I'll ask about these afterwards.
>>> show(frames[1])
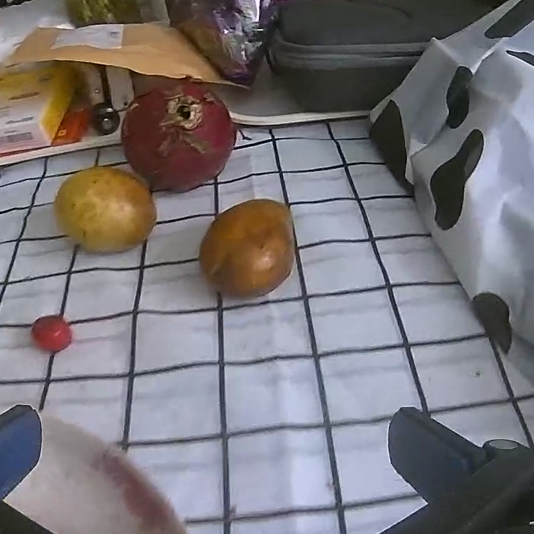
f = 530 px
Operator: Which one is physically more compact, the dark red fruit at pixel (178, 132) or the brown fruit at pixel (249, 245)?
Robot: brown fruit
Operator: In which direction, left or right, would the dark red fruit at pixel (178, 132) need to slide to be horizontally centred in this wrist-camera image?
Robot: right
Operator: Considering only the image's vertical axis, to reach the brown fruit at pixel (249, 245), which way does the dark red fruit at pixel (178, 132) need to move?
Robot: down
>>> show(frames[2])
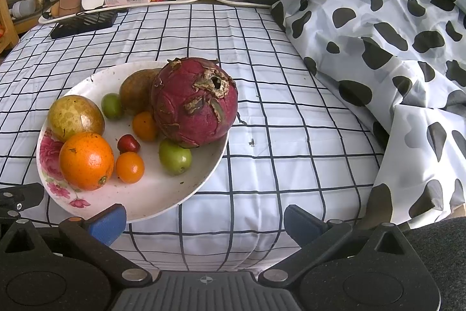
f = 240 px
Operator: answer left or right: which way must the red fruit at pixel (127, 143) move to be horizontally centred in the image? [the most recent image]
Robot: right
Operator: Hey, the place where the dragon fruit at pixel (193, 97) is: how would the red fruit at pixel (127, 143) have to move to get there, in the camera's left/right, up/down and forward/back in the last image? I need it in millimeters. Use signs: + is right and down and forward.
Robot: (+65, -32, -52)
